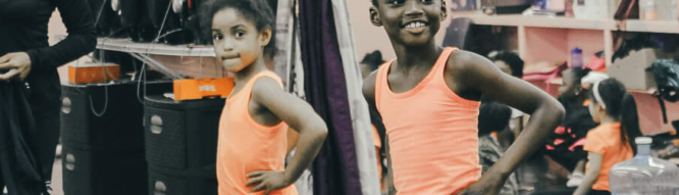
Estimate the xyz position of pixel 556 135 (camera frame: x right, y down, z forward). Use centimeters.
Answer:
(88, 15, 533)

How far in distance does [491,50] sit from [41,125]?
7.59 ft

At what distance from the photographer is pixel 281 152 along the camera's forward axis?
11.4ft

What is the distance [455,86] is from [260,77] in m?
0.71

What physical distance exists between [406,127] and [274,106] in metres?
0.54

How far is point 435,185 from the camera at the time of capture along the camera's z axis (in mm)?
2848

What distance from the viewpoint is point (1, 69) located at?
3.46m

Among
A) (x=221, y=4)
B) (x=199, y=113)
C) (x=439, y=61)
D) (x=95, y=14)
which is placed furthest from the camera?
(x=95, y=14)

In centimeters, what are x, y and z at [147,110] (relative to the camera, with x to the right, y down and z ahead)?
(-65, 4, 454)

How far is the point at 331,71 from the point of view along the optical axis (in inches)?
167

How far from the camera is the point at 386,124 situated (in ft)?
9.67

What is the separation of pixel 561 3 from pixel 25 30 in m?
2.73

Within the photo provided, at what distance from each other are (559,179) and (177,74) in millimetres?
1550

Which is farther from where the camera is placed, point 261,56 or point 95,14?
point 95,14

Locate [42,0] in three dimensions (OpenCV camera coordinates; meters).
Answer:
(-0.79, -0.26, 3.57)

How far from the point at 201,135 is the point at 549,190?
147 cm

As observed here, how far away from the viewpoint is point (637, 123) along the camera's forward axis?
17.6 ft

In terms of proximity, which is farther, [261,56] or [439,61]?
[261,56]

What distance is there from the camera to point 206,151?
14.3 ft

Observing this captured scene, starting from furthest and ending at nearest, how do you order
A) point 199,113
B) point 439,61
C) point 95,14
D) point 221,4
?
point 95,14, point 199,113, point 221,4, point 439,61

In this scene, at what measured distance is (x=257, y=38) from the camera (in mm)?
3456

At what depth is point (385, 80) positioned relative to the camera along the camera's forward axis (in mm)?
2980

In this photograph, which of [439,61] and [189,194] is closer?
[439,61]
